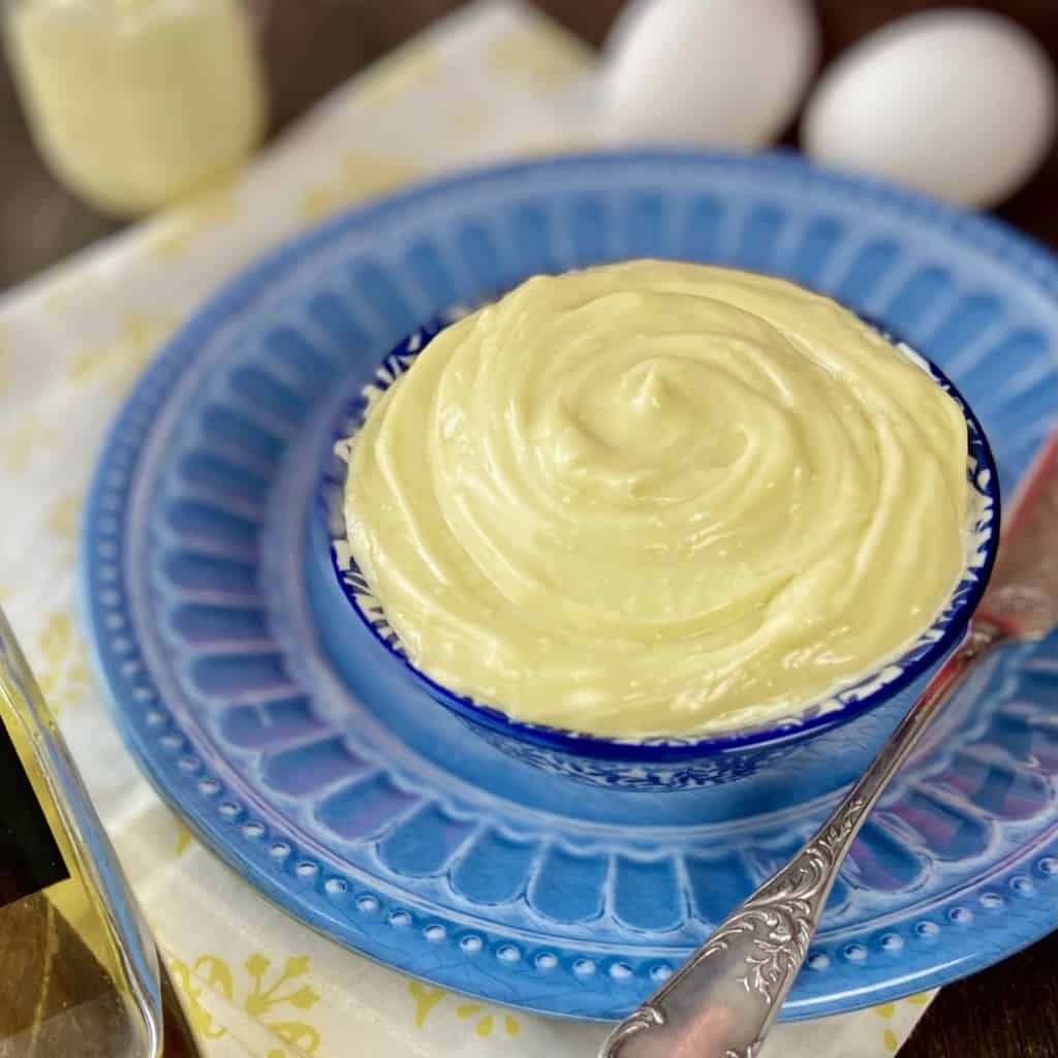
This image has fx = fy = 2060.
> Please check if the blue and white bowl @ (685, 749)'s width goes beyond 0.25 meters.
No.
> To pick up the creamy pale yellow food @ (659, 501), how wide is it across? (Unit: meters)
0.109 meters.
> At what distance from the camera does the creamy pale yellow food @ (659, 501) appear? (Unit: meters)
0.359 meters.
